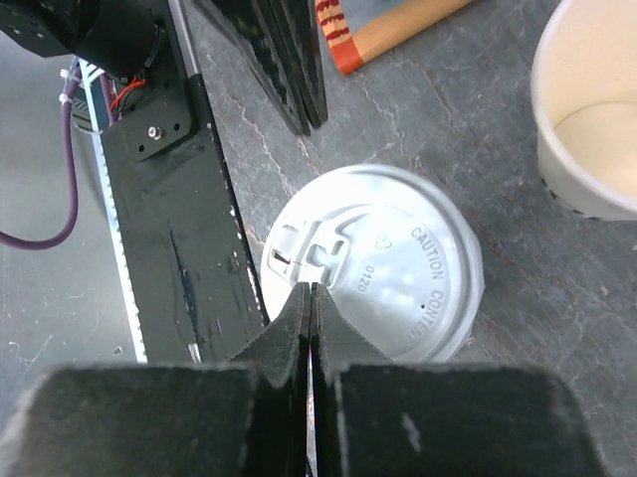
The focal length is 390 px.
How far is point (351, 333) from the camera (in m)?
0.10
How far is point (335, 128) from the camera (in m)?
0.27
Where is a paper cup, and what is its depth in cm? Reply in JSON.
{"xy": [584, 64], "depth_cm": 16.4}
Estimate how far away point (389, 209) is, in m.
0.15
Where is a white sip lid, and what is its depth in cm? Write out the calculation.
Position in the image: (370, 231)
Edges: (275, 223), (482, 293)
Apparent span = sqrt((482 - 275)^2 + (293 - 223)^2) = 219 px
Physical span: about 8.4 cm
Distance = focal length * physical span / apparent span = 390 * 8.4 / 219 = 15.0 cm
